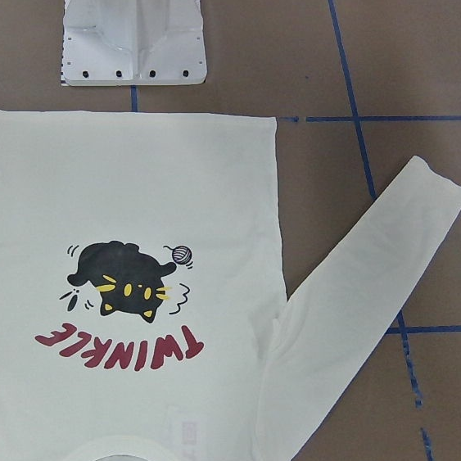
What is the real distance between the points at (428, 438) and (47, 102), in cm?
81.8
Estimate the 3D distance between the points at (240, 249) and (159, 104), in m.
0.319
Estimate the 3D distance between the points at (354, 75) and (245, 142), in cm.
27.3
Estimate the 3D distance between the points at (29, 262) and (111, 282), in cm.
13.1
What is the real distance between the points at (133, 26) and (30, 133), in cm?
25.6
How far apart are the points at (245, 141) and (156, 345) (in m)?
0.397
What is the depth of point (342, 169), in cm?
97.4
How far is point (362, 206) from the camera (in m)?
0.951
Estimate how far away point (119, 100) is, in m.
1.017
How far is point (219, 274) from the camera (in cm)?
88.0
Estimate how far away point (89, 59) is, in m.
1.033
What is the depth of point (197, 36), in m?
1.070
